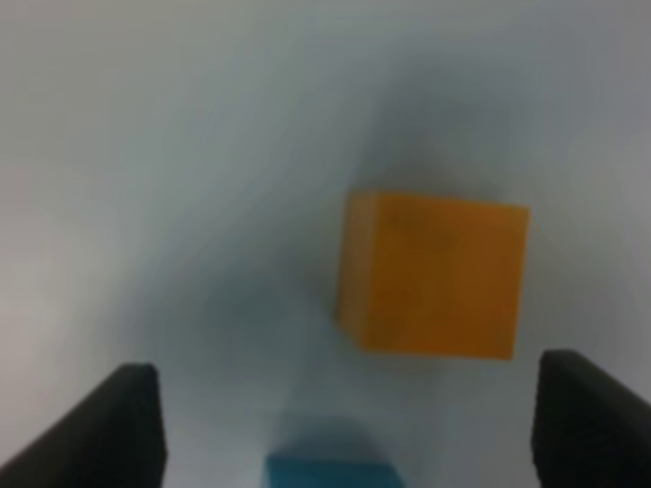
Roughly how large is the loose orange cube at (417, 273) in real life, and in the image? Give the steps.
Actual size ≈ 5.0 cm
Edge pixels: (339, 265), (520, 285)
Size in the image = √((520 − 339)² + (285 − 265)²) = 182 px
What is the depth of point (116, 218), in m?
0.187
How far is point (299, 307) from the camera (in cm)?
19.5
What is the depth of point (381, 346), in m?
0.155
